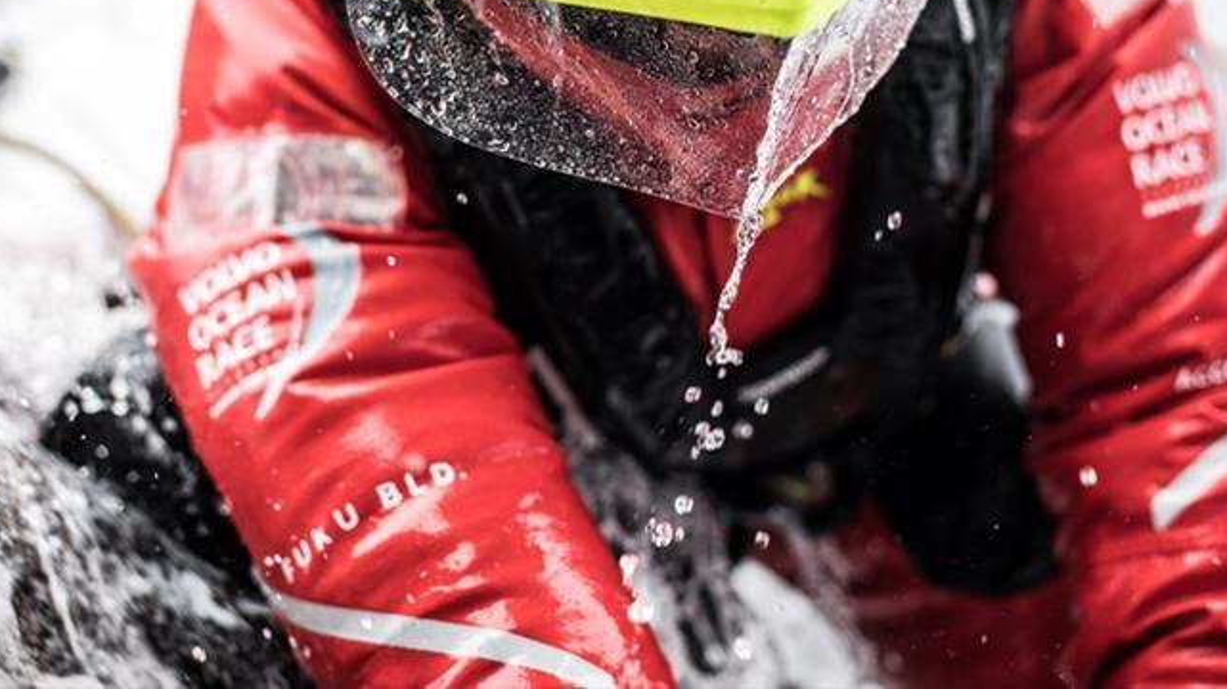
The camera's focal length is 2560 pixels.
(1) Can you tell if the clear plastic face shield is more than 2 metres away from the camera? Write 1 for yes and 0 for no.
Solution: 0
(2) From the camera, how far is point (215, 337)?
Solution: Approx. 1.3 metres
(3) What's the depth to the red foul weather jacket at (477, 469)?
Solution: Approx. 1.3 metres
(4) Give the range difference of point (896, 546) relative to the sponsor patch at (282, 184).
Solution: Approx. 0.3 metres
